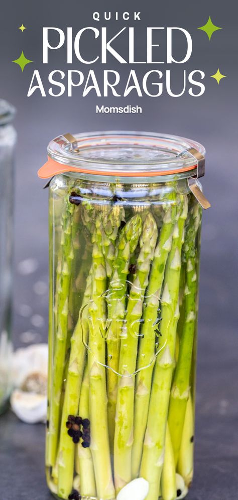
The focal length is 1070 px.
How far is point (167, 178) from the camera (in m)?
0.601
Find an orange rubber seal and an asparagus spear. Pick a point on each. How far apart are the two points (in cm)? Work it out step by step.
Orange rubber seal: pixel (64, 168), depth: about 60.5 cm
Asparagus spear: pixel (150, 335), depth: about 61.2 cm
Difference across the image: about 10.7 cm
Depth difference = 61.2 - 60.5 = 0.7 cm
Total distance = sqrt(difference across the image^2 + depth difference^2) = sqrt(10.7^2 + 0.7^2) = 10.7 cm
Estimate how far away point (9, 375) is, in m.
0.787
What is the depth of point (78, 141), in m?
0.665
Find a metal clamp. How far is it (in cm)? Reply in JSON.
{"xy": [199, 161], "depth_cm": 60.9}
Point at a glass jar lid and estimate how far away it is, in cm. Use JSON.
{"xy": [124, 155], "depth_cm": 64.5}
